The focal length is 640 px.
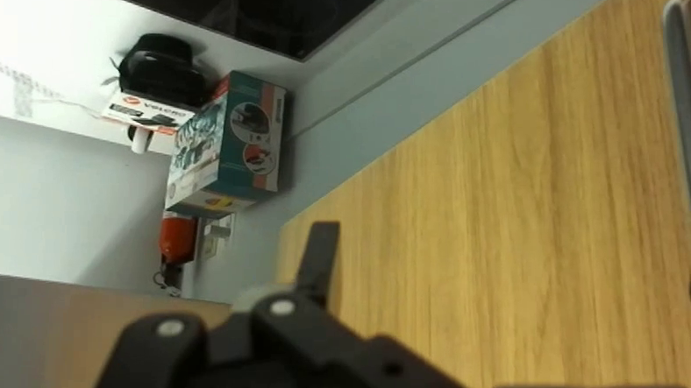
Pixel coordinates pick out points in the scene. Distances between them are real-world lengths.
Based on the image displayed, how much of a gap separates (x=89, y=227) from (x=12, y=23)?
0.620 meters

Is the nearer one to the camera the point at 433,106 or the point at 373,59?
the point at 433,106

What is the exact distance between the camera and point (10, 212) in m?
1.600

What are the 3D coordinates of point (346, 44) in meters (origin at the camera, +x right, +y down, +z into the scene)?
(0.003, -0.286, 1.214)

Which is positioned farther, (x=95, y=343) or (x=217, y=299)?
(x=217, y=299)

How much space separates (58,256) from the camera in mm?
1626

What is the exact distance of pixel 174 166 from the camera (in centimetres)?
147.6

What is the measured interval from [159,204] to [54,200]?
0.822 feet

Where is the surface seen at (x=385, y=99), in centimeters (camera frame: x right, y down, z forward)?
(7.0, -16.6, 111.7)

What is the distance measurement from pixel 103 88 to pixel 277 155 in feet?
1.417

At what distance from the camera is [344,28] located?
1172 mm

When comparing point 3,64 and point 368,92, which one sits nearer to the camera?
point 368,92

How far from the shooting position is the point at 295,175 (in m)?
1.342

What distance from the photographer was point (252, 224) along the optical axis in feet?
4.827

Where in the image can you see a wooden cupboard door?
(540,197)

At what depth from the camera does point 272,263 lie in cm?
135.7

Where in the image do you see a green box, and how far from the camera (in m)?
(229,145), 1.280 m

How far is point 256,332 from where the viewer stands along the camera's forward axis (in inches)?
4.46
